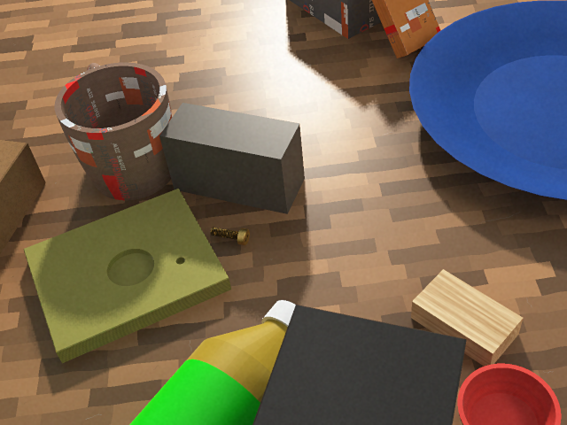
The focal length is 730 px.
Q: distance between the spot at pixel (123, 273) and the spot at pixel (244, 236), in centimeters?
around 8.3 cm

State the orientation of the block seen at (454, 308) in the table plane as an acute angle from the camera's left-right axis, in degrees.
around 44 deg

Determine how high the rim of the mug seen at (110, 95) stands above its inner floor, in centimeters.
around 6.3 cm

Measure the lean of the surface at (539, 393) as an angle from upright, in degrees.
around 18 deg

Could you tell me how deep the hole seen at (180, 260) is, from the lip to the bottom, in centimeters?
around 0.5 cm

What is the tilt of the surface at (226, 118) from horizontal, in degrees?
around 0 deg

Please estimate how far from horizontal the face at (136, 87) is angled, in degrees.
around 87 deg

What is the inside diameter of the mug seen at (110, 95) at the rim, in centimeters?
around 6.9 cm

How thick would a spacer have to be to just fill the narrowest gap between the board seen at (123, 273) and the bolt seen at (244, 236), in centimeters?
around 0.5 cm

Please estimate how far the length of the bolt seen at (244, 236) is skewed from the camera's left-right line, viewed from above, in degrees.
around 17 deg

